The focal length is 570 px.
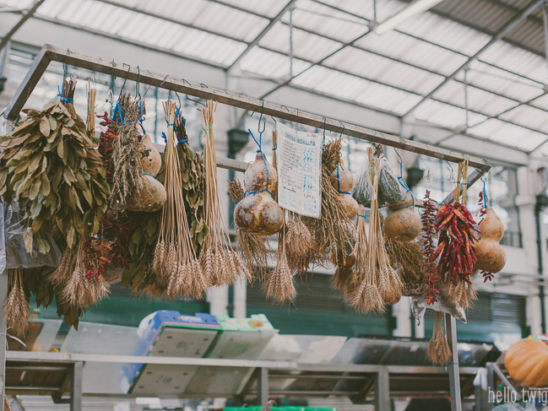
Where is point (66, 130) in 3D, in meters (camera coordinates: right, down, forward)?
(-0.76, -0.27, 2.05)

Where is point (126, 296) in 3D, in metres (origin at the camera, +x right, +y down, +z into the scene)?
(-1.98, 1.22, 7.58)

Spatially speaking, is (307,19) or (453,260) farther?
(307,19)

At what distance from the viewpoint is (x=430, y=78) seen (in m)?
10.5

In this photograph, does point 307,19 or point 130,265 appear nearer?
point 130,265

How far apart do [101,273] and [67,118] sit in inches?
24.0

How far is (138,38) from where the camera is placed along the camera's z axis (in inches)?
321

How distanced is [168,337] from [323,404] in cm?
463

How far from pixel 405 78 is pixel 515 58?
2.14m

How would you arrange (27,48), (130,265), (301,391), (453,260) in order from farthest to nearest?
(27,48)
(301,391)
(453,260)
(130,265)

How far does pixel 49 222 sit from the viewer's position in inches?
80.7

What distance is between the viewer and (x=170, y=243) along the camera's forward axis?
7.71 feet

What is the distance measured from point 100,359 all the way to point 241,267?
226cm

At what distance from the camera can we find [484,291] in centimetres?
1141

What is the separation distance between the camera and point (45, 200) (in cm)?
198

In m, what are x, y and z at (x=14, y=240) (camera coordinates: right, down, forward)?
(-1.01, 0.14, 2.19)

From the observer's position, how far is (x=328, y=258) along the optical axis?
2.90 metres

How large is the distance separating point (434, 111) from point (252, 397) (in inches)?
308

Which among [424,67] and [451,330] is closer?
[451,330]

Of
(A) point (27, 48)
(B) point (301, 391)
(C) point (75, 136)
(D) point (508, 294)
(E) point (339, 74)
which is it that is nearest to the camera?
(C) point (75, 136)

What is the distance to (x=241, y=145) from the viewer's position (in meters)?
8.89

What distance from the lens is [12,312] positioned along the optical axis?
2142 mm

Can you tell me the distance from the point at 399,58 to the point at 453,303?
7105mm
